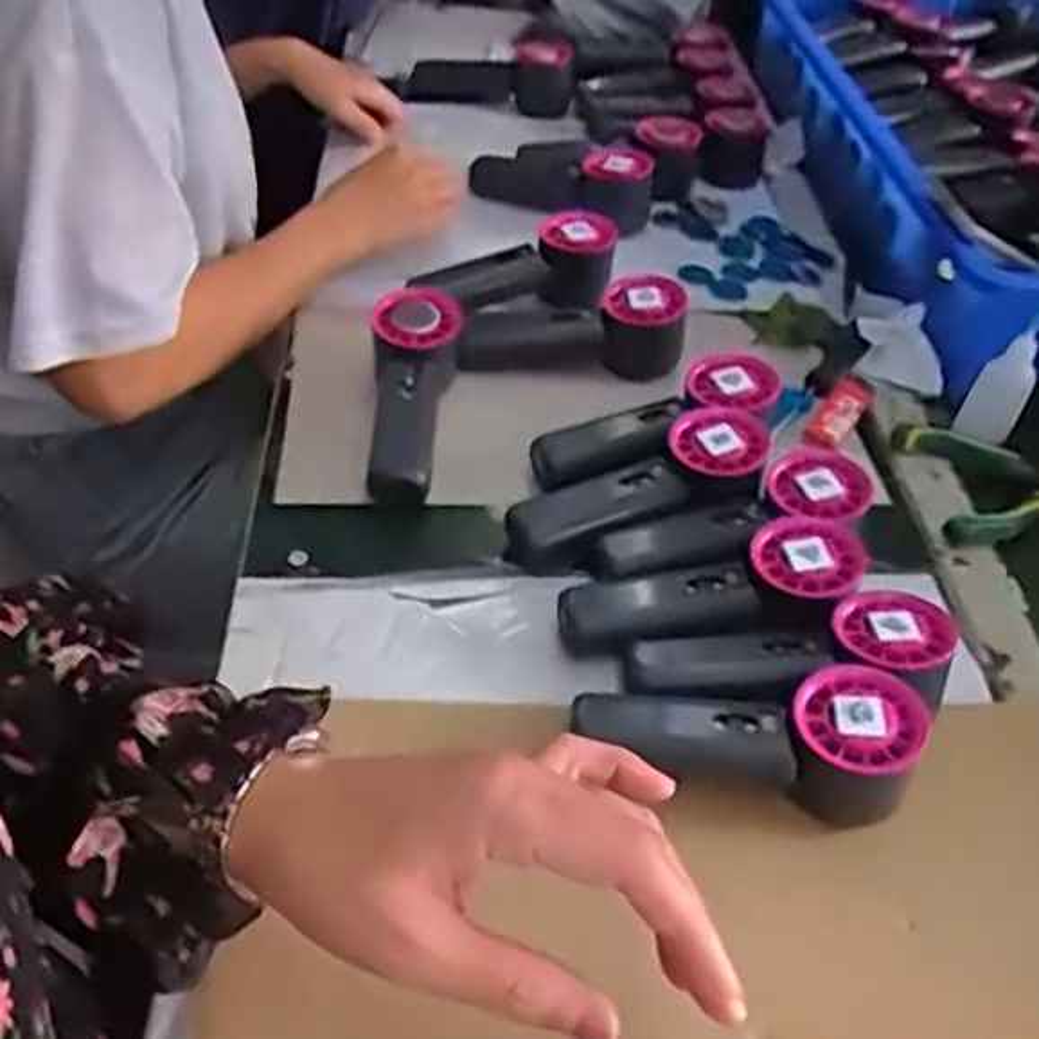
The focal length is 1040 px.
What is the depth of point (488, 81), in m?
1.041
